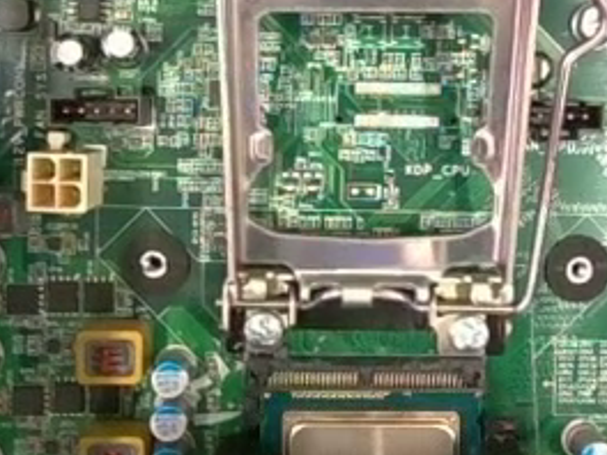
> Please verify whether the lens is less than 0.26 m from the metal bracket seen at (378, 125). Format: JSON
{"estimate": true}
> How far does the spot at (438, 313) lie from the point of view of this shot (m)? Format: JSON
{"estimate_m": 0.161}
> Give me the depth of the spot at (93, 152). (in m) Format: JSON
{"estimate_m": 0.152}
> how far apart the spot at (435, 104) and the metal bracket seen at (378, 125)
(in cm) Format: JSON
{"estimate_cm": 1.1}
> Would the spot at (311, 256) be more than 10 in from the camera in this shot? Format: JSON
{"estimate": false}
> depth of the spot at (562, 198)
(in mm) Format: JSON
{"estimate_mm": 162}
